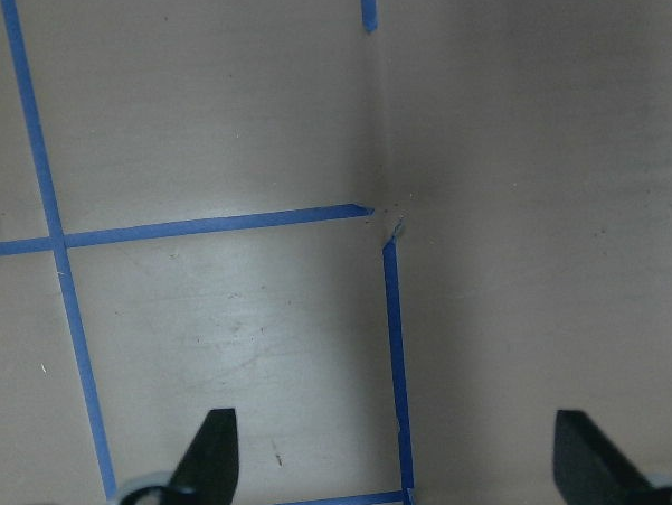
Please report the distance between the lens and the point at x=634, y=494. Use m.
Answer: 0.107 m.
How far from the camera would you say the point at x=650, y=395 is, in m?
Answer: Estimated at 0.408 m.
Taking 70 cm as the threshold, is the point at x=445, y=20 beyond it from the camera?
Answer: no
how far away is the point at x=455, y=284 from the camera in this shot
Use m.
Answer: I'd say 0.388 m.
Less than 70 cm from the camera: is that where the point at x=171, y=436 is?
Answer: yes
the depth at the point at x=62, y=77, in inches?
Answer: Roughly 13.9 in.
